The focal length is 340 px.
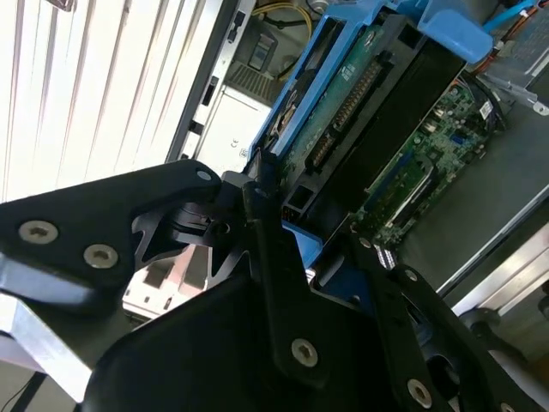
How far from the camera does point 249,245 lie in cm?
9.6

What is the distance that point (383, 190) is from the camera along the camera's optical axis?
0.479m

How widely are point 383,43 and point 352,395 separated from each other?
101 millimetres

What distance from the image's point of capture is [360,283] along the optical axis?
4.15 inches

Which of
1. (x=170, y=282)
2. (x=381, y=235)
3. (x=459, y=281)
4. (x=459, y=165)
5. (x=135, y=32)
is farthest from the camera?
(x=170, y=282)

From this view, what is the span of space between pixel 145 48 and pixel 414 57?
414 millimetres

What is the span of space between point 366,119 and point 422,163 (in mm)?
348

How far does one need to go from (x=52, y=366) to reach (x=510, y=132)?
19.67 inches

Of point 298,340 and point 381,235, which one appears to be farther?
point 381,235

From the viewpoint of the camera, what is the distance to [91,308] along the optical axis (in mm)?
66

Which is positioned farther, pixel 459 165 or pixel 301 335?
pixel 459 165

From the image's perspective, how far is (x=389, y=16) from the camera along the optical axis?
11.2cm

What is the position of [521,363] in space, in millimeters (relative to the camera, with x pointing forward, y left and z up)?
(582, -431, -277)

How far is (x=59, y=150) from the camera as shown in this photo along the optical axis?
508 mm

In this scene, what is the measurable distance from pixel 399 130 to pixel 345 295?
0.059 meters

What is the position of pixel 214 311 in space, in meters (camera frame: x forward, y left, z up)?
(0.074, 0.013, -0.023)

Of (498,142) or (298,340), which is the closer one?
(298,340)

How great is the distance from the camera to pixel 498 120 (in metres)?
0.386

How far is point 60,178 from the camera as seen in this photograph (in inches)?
20.96

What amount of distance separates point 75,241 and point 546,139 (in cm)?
44.5

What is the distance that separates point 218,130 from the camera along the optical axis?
315mm

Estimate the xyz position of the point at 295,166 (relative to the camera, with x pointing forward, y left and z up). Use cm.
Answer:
(13.6, -0.9, 1.5)

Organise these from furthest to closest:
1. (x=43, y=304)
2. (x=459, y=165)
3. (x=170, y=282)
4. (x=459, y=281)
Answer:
(x=170, y=282) > (x=459, y=165) > (x=459, y=281) > (x=43, y=304)
